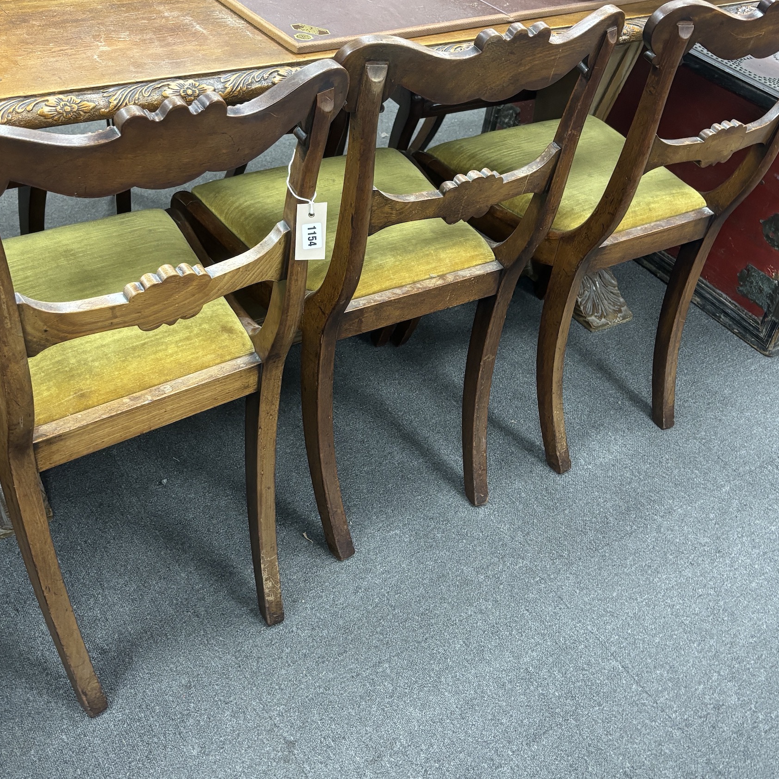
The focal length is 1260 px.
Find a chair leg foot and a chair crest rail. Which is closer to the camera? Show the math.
Chair leg foot: at (48, 575), depth: about 166.4 cm
Chair crest rail: at (130, 141), depth: about 131.6 cm
Compare the depths: 131.6 < 166.4
Closer: chair crest rail
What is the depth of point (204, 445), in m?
2.214
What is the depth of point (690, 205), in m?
2.157
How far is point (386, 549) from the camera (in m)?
2.075
